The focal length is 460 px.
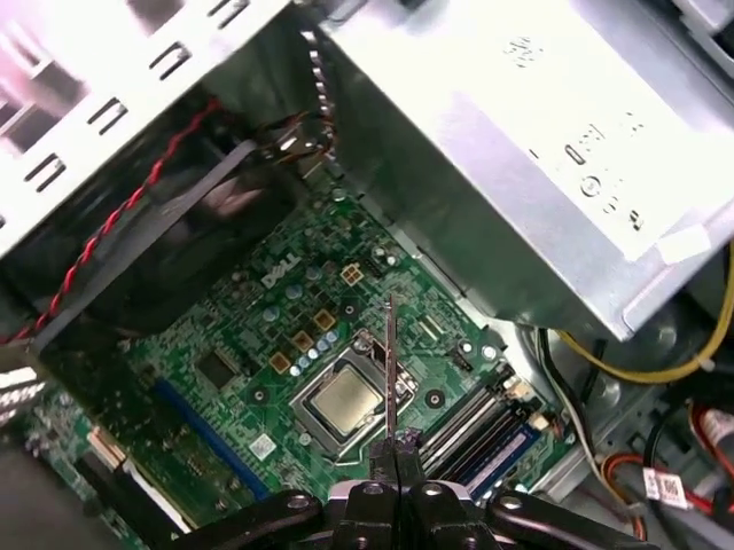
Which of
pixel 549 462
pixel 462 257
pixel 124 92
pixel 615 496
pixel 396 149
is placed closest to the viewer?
pixel 124 92

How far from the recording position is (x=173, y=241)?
157mm

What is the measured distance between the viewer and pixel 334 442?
0.880 feet

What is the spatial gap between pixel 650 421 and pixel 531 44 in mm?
251

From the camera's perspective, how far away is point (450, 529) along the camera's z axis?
89 millimetres

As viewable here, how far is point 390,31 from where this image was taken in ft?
0.453

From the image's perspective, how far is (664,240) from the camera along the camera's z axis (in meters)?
0.137

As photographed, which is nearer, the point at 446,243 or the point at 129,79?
the point at 129,79

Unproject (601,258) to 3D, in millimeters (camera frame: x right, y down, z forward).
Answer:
(71, -7, 137)

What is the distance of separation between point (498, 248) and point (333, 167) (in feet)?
0.500

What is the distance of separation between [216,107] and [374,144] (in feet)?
0.230

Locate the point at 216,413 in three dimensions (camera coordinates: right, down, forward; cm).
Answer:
(-9.0, 8.0, 27.3)

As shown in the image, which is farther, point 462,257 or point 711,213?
point 462,257

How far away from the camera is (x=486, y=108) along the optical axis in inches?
5.42

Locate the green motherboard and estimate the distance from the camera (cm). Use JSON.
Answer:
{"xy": [257, 308], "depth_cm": 27.6}

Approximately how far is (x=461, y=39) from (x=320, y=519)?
0.138 m

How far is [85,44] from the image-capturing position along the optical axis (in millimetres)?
287

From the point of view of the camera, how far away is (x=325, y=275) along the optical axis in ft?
0.908

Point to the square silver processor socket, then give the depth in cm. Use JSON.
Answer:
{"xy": [344, 400], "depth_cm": 26.9}
